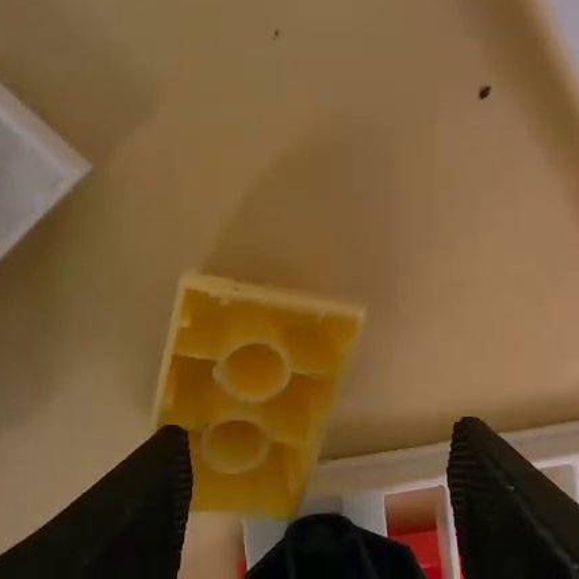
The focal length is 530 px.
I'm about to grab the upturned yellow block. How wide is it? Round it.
Looks like 0.03 m.

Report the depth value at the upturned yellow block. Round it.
The camera is 0.10 m from the upturned yellow block.

